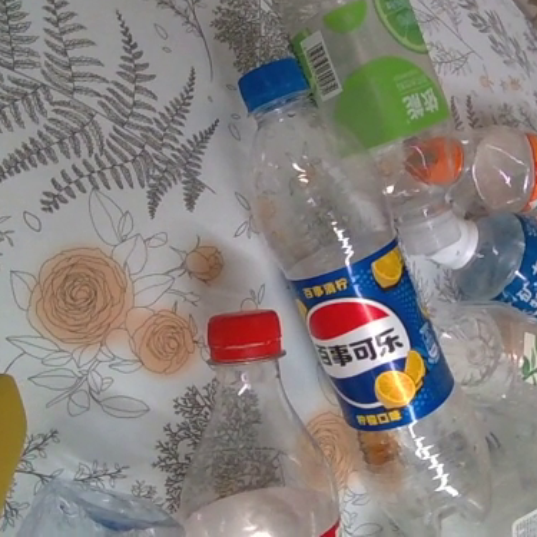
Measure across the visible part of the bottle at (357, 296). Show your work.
Actual span: about 5.0 cm
Edge pixels: (304, 318), (408, 276)
Apparent span = sqrt((408 - 304)^2 + (318 - 276)^2) = 112 px
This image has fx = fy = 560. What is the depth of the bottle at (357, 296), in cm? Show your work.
Depth = focal length * actual span / apparent span = 560 * 5.0 / 112 = 25.0 cm
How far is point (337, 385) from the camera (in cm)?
25.7
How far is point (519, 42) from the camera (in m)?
0.47
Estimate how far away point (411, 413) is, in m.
0.25
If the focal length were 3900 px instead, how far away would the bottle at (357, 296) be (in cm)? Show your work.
Depth = focal length * actual span / apparent span = 3900 * 5.0 / 112 = 174.1 cm
